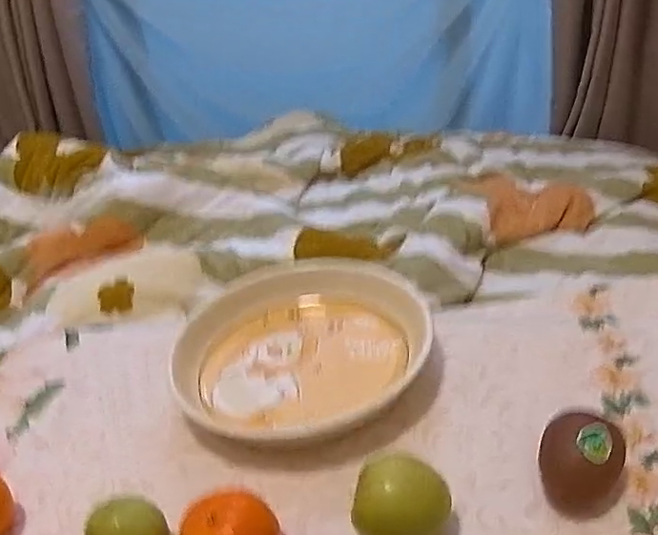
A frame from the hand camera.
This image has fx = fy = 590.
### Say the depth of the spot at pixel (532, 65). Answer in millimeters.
1520

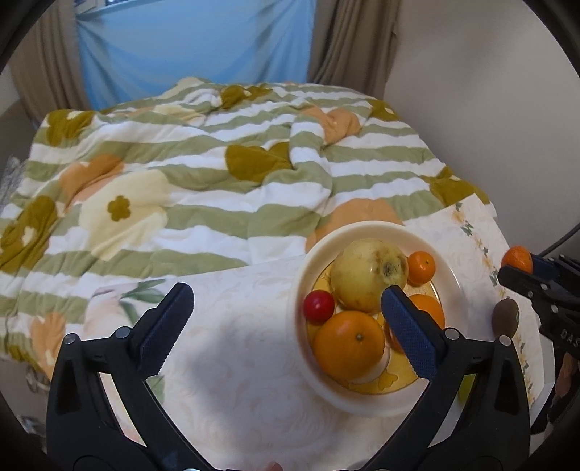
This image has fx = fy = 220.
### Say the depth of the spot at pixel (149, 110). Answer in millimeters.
591

